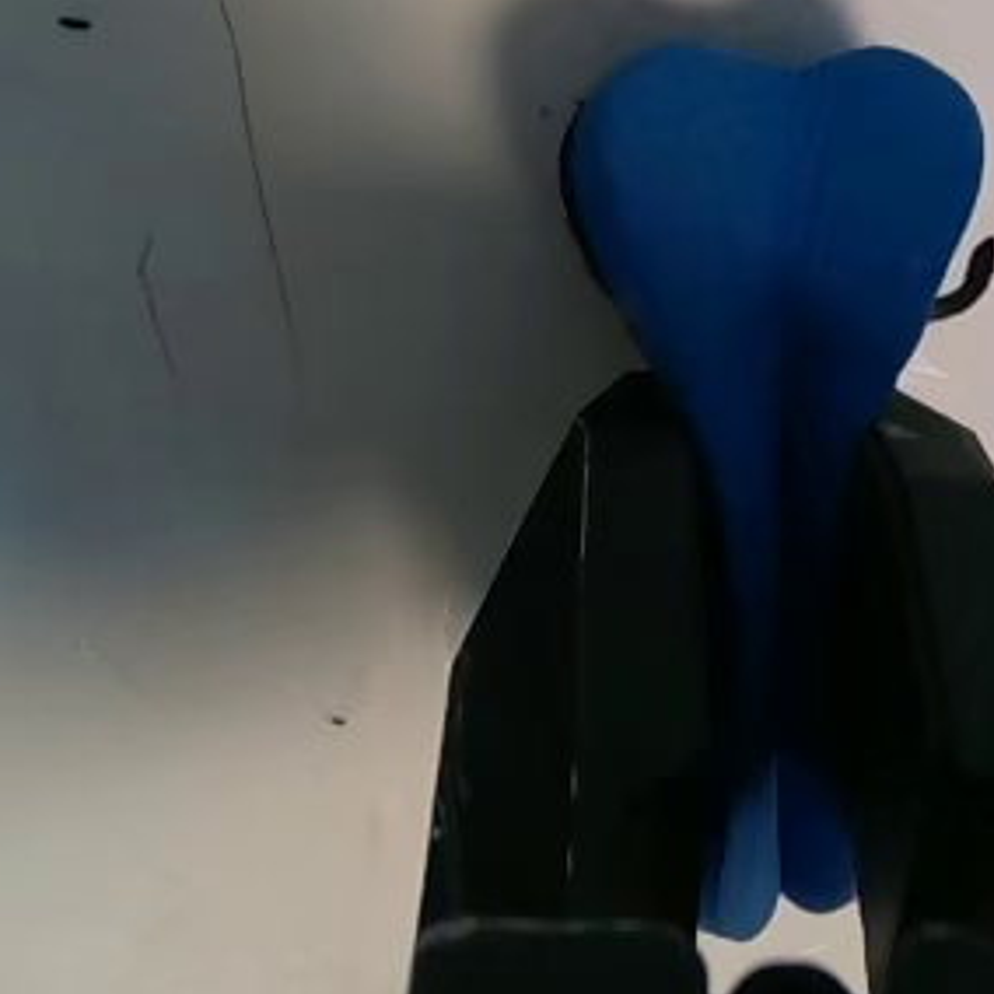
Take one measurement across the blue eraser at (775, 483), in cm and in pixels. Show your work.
True size ≈ 6.8 cm
Edge pixels: (775, 61), (775, 904)
Apparent size = 904 - 61 = 843 px
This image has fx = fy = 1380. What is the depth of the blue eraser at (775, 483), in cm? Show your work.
Distance = focal length · true size / apparent size = 1380 · 6.8 / 843 = 11.1 cm
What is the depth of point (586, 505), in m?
0.097
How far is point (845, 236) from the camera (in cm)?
10.8
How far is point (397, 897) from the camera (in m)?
0.133
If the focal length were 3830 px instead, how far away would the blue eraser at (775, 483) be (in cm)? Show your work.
Distance = focal length · true size / apparent size = 3830 · 6.8 / 843 = 30.9 cm
